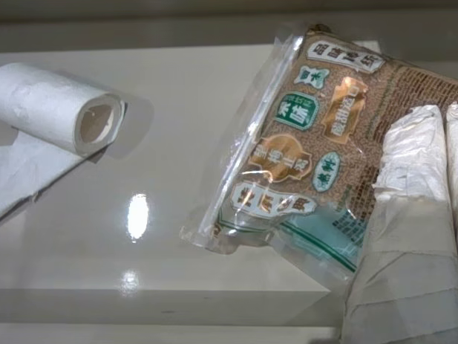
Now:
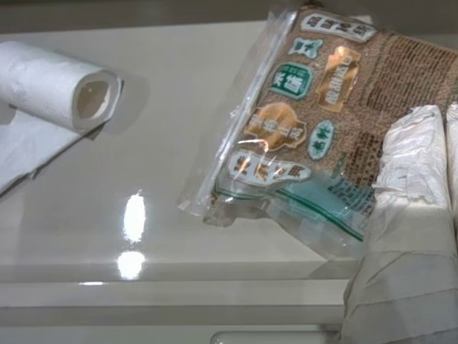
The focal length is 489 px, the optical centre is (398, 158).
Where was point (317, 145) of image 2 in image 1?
[322, 178]
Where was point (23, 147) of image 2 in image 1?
[25, 169]
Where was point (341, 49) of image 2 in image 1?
[347, 80]
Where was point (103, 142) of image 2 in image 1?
[105, 166]
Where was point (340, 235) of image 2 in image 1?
[344, 273]
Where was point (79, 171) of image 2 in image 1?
[81, 194]
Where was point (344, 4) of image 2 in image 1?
[351, 28]
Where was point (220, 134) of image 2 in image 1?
[223, 163]
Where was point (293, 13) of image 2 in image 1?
[299, 38]
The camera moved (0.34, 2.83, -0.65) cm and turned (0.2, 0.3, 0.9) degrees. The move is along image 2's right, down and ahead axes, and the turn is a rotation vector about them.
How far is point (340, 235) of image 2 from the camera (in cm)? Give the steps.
In image 1: (344, 273)
Lens distortion: small
With the camera's turn undone = (344, 273) rotated by (-0.2, -0.3, -0.9) degrees = (343, 276)
Parallax in y = 276 - 235 = 41 px
Pixels from centre = 276 - 158 = 118 px
Depth = (focal length * move down - pixels from centre * move ahead) / parallax = (489 * 2.83 - 118 * (-0.65)) / 41 = (1383.87 - (-76.7)) / 41 = 1460.57 / 41 = 35.6 cm
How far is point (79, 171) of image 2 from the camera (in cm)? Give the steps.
In image 1: (81, 194)
Lens distortion: small
With the camera's turn undone = (81, 194) rotated by (-0.2, -0.3, -0.9) degrees = (78, 201)
Parallax in y = 201 - 171 = 30 px
Pixels from centre = 201 - 158 = 43 px
Depth = (focal length * move down - pixels from centre * move ahead) / parallax = (489 * 2.83 - 43 * (-0.65)) / 30 = (1383.87 - (-27.95)) / 30 = 1411.82 / 30 = 47.1 cm
